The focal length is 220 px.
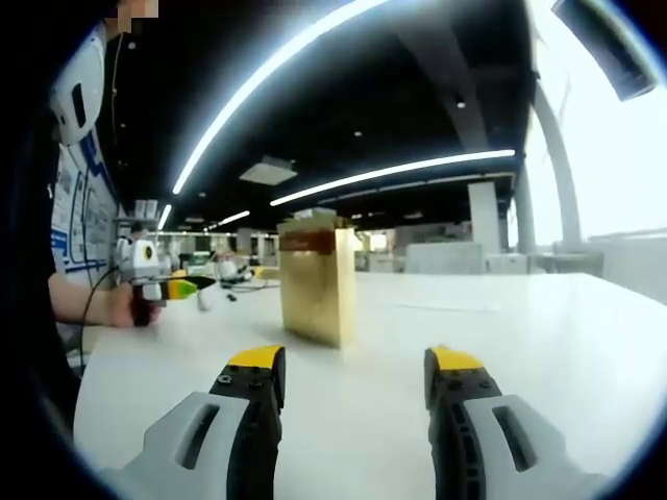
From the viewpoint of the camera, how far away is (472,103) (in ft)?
6.86

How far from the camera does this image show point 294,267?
1.015 ft

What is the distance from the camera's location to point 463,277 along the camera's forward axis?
86.1 centimetres

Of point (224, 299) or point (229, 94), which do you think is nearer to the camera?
point (224, 299)

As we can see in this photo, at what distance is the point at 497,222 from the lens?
4.59 meters

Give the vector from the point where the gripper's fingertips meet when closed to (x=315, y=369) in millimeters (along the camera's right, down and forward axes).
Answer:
(-48, 71, 83)

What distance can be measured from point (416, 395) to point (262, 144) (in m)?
3.87

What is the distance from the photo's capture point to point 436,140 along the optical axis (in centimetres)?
314.1

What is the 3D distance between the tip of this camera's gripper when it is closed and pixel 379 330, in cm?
21.6

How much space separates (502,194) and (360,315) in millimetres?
6231

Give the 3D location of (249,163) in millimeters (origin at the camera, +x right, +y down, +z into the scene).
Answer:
(-1918, -1686, 3694)

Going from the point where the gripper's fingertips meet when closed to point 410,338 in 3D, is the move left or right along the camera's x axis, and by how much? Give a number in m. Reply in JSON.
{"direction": "right", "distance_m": 0.074}

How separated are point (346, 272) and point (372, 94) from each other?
2757 mm

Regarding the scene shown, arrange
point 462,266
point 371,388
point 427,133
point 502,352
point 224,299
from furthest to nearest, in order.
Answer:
1. point 427,133
2. point 462,266
3. point 224,299
4. point 502,352
5. point 371,388

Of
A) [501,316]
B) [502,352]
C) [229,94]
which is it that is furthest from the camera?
[229,94]

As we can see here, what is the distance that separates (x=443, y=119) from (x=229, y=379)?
3.48 m

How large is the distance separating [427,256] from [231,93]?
2774mm

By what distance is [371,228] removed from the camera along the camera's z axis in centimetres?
511.9

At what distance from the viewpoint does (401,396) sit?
156 mm

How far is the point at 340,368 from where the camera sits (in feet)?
0.70

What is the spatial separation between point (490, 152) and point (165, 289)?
14.796 feet

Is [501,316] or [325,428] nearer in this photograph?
[325,428]

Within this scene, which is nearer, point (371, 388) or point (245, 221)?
point (371, 388)

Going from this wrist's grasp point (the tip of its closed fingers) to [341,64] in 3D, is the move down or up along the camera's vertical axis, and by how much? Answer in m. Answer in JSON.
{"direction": "up", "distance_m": 2.023}

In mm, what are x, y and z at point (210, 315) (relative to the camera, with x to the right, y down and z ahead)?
(-294, 135, 384)

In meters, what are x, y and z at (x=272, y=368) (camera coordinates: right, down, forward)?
(-0.033, 0.050, 0.081)

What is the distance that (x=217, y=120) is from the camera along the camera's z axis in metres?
2.02
